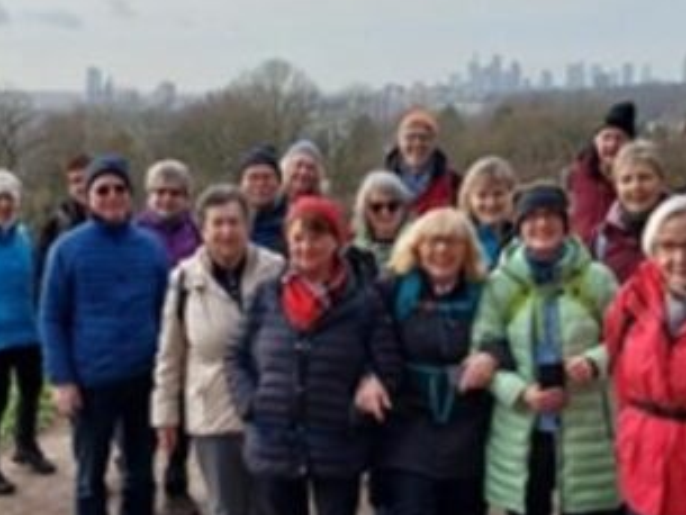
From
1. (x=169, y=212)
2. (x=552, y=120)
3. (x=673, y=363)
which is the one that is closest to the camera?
(x=673, y=363)

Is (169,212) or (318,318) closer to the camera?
(318,318)

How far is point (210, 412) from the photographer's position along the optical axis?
4742 mm

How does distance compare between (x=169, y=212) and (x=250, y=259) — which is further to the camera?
(x=169, y=212)

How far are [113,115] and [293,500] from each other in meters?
36.6

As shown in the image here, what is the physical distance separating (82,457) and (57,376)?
1.23 feet

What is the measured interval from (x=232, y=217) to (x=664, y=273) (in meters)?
1.77

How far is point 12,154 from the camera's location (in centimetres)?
3775

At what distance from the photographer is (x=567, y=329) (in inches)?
165

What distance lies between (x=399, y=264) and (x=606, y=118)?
203cm

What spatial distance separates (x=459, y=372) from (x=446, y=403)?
14cm

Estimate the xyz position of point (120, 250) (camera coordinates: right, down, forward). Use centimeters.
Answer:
(-97, -3, 520)

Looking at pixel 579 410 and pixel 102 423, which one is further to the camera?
pixel 102 423

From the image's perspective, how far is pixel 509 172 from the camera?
5012mm

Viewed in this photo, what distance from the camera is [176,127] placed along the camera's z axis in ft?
117

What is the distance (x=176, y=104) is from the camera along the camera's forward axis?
38.2 metres

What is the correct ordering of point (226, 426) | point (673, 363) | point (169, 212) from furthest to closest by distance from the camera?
point (169, 212) > point (226, 426) > point (673, 363)

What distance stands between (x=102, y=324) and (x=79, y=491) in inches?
29.1

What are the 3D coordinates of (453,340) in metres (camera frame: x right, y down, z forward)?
(0.39, 0.30, 4.30)

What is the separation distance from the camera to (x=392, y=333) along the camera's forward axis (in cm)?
433

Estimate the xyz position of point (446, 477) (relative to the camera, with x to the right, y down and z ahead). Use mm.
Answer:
(371, 793, 4331)

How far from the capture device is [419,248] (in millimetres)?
4321

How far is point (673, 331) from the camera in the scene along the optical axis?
366cm
